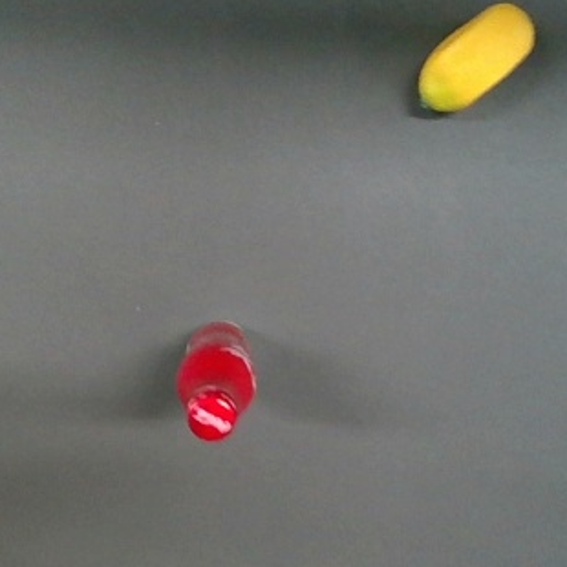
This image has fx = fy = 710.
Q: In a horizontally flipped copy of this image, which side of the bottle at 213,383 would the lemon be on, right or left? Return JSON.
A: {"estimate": "left"}
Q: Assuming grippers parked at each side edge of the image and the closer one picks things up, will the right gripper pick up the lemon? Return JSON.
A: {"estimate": "yes"}
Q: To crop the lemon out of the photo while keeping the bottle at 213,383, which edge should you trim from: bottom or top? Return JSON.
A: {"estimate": "top"}
